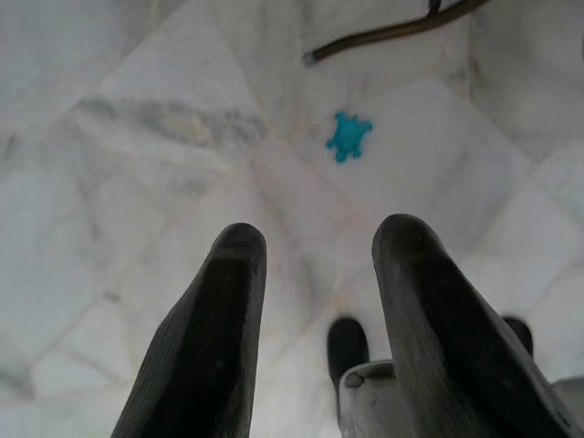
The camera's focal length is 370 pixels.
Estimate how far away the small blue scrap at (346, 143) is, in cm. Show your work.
True size ≈ 9.5 cm
Edge pixels: (340, 162), (356, 115)
Size in the image = √((356 − 340)² + (162 − 115)²) = 50 px
Distance from the camera = focal length × true size / size in the image = 370 × 9.5 / 50 = 70.3 cm
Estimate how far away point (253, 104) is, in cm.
71.0
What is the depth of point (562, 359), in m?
0.62
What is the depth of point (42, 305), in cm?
69.5
